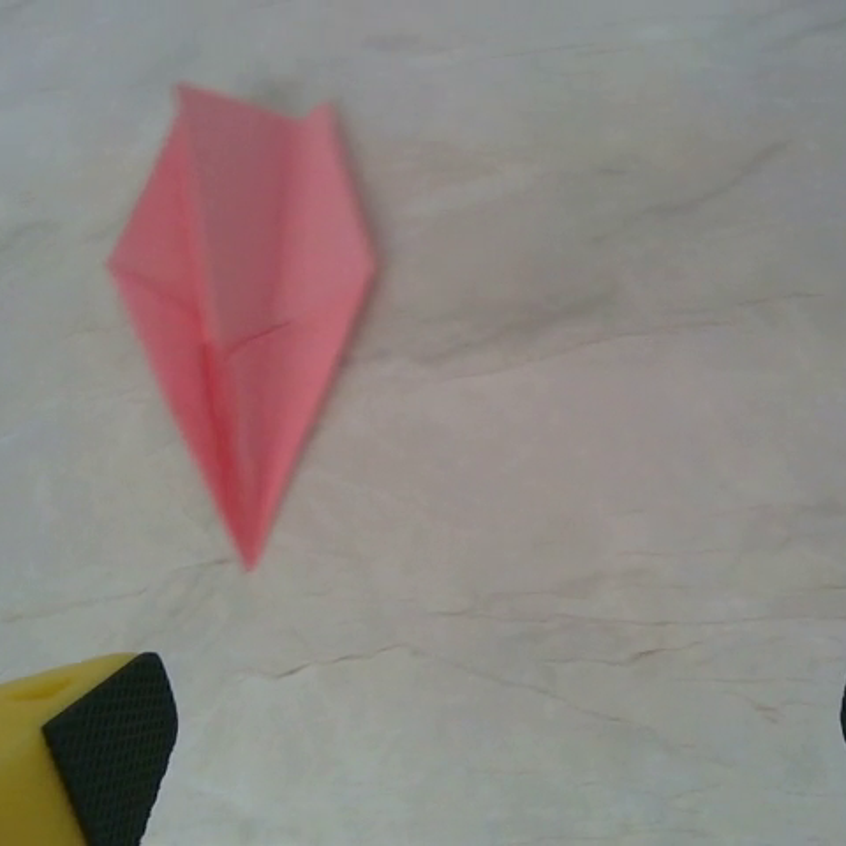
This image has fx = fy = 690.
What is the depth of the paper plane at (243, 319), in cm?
30.8
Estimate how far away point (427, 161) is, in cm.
31.1
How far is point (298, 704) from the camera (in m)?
0.277
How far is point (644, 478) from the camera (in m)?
0.279
